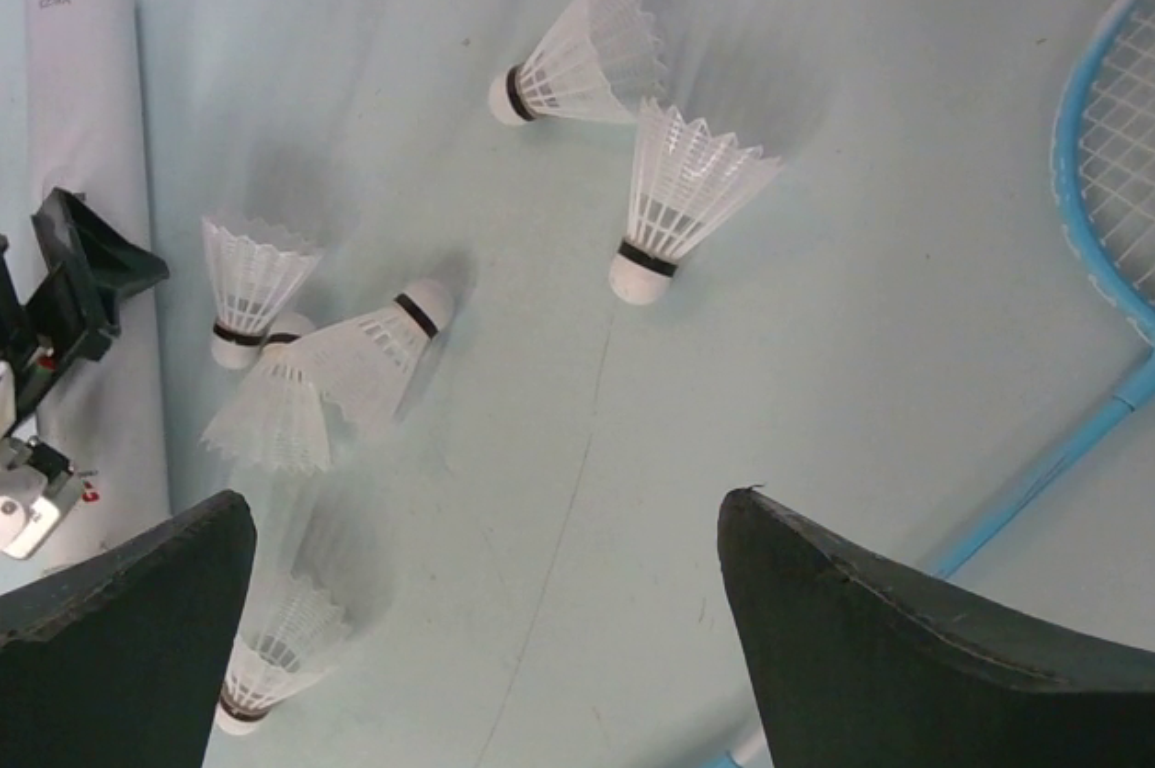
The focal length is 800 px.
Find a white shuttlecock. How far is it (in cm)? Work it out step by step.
Location: (697, 177)
Edge pixels: (632, 304), (711, 134)
Size in pixels = √((711 - 632)² + (304 - 134)²) = 187 px
Physical size ≈ 7.5 cm
Depth = focal length · physical size / size in pixels = 800 · 7.5 / 187 = 32.1 cm
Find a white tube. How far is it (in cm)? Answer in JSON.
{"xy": [102, 410], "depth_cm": 43.1}
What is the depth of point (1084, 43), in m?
0.293
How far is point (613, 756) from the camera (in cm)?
32.6
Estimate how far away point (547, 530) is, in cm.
35.4
